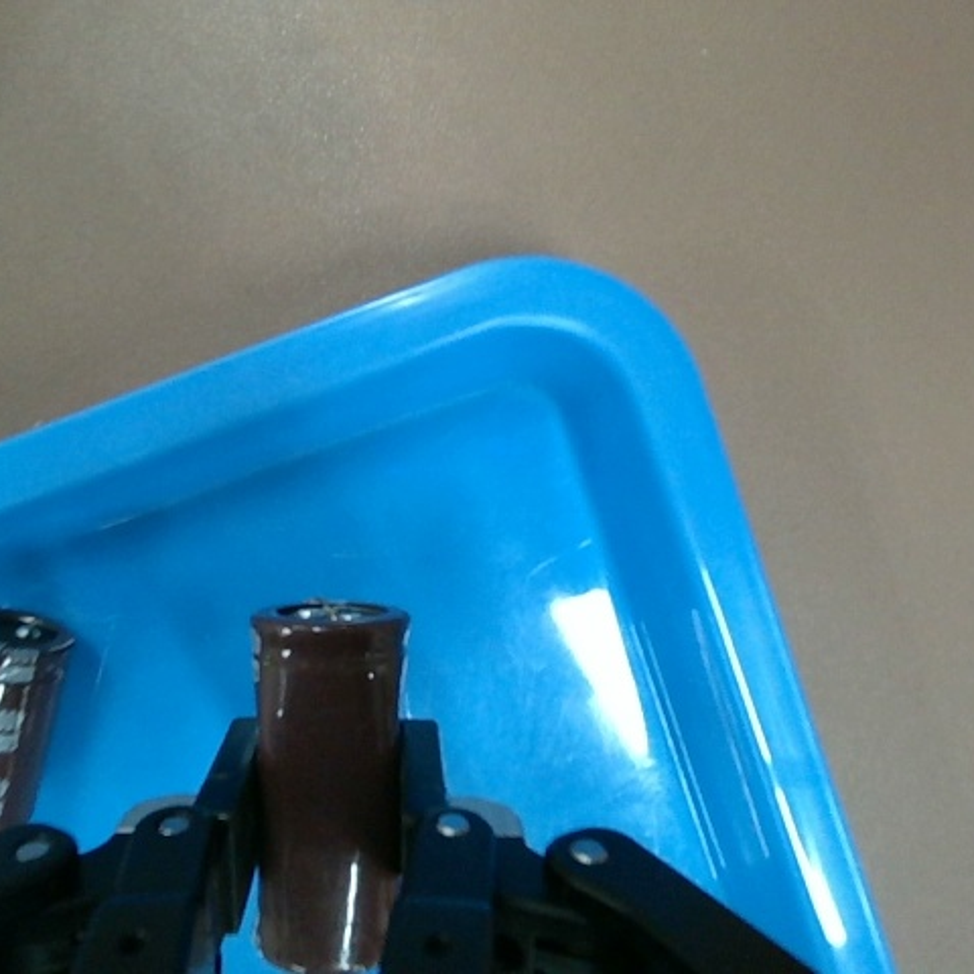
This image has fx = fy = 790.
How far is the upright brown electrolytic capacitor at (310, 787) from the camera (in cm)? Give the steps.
Real size ≈ 2.4 cm
Edges: (260, 787), (398, 787)
Size in pixels = 398 - 260 = 138 px
Depth = focal length × real size / size in pixels = 790 × 2.4 / 138 = 13.7 cm
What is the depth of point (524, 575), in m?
0.187
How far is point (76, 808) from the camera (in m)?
0.198
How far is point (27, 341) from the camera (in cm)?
19.1
